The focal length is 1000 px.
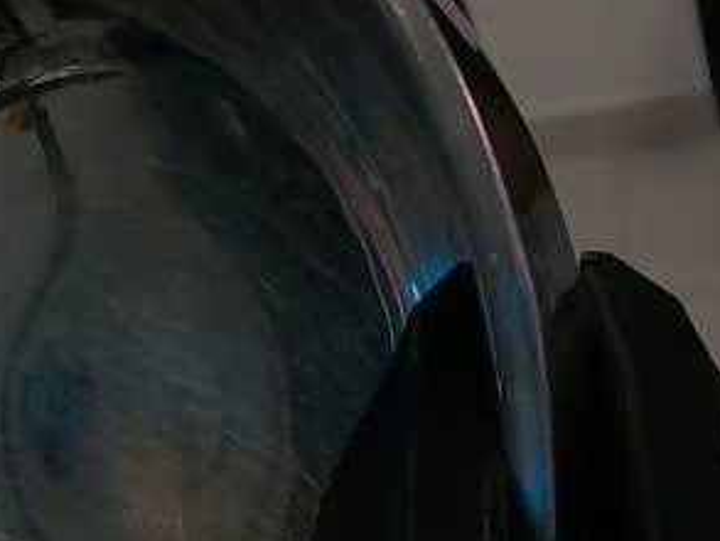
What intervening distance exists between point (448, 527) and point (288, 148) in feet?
0.195

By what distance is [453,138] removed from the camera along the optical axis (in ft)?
0.264

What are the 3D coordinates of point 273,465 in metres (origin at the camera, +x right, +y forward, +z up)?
(-0.010, 0.122, -0.023)

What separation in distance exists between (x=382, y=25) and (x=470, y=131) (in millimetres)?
13

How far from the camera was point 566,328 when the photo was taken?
7.9 cm

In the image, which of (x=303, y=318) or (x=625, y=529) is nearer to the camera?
(x=625, y=529)

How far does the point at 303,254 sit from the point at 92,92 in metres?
0.039

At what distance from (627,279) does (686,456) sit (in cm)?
1.8

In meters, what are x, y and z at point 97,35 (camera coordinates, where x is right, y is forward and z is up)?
(-0.035, 0.131, 0.031)

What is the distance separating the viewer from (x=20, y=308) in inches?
5.55

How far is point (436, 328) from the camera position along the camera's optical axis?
0.080 meters

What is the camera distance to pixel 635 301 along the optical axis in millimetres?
82

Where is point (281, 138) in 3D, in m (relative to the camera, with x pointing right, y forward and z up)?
(-0.009, 0.118, 0.016)

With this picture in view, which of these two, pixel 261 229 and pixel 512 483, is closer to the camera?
pixel 512 483

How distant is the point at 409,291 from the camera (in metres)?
0.109

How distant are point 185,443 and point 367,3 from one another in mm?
66

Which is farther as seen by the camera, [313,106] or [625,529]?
[313,106]

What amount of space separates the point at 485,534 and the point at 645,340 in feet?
0.067

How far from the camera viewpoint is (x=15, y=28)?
136 millimetres

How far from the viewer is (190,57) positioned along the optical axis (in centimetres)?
12.2

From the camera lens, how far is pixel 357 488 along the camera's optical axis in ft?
0.242
